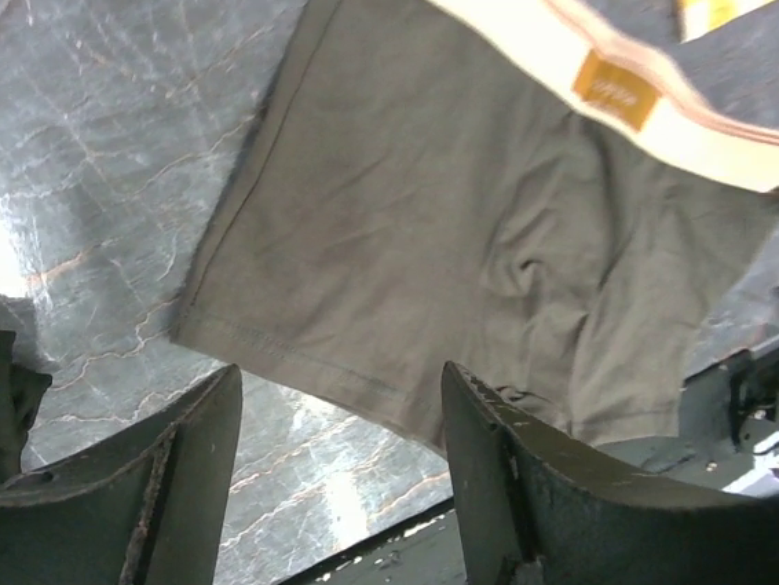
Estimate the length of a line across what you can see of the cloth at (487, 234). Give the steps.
Physical span ≈ 23.6 cm
Opposite edges: (399, 433), (588, 9)
Apparent span = √((588 − 399)² + (433 − 9)²) = 464 px
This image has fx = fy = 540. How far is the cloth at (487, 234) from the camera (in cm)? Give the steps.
Distance = focal length × physical span ÷ apparent span = 540 × 23.6 ÷ 464 = 27.5 cm
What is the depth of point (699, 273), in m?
0.361
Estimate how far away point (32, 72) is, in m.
0.181
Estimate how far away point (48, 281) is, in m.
0.198
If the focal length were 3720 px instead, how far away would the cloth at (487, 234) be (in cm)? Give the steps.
Distance = focal length × physical span ÷ apparent span = 3720 × 23.6 ÷ 464 = 189.2 cm
